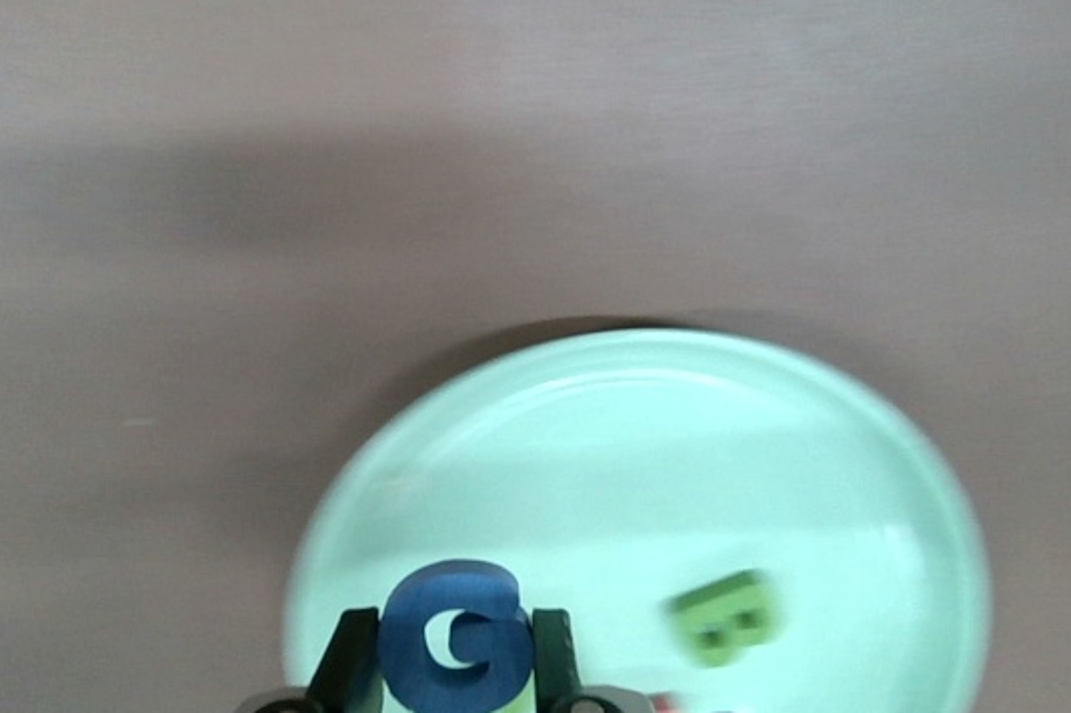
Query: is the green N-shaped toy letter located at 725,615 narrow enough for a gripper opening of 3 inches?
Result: yes
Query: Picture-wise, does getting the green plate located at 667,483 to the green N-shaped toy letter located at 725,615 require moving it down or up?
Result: down
